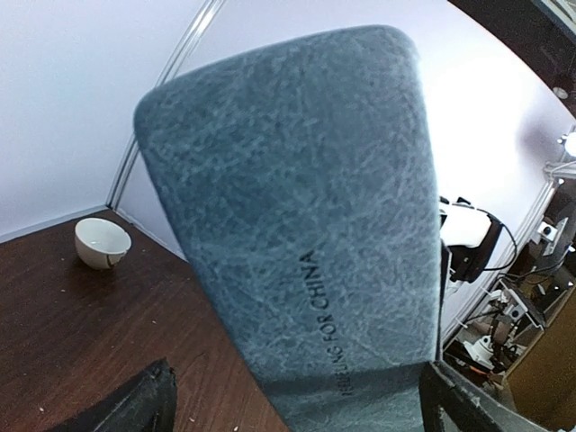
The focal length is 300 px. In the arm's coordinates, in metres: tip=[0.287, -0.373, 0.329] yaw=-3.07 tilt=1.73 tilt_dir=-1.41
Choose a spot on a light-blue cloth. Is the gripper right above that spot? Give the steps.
Light-blue cloth: at (286, 153)
Going straight down, the gripper lands at: (299, 382)
Error right in the image: about -0.037 m
Error up in the image: about -0.018 m (as if seen from straight overhead; perspective puts the point's pixel above the landing spot)
Image right, in the arm's axes = (cos(yaw), sin(yaw)) = (cos(-3.07), sin(-3.07)) = (-0.997, -0.072)
Image up, in the arm's axes = (-sin(yaw), cos(yaw)) = (0.072, -0.997)
Move = error right * image right + error up * image up = -0.037 * (-0.997, -0.072) + (-0.018) * (0.072, -0.997) = (0.036, 0.021) m
Target = tip + move = (0.287, -0.373) + (0.036, 0.021) = (0.323, -0.352) m
Length of the move = sqrt(0.036^2 + 0.021^2) = 0.042 m
Lined up (within 0.02 m)? 0.042 >= 0.02, so no
